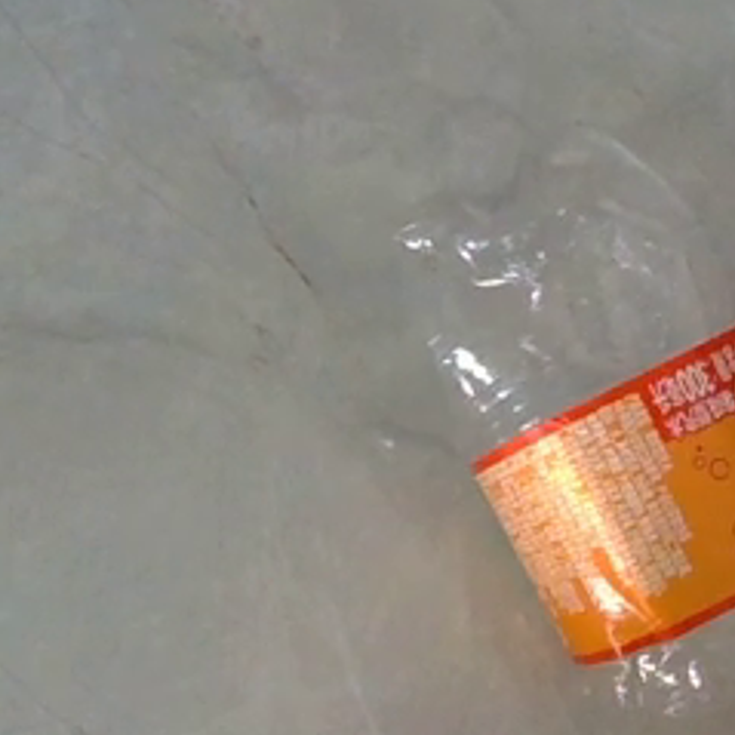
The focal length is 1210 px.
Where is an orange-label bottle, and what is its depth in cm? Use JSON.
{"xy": [687, 490], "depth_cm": 19.6}
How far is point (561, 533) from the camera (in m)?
0.204
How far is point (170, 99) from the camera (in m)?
0.257
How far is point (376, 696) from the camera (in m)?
0.226
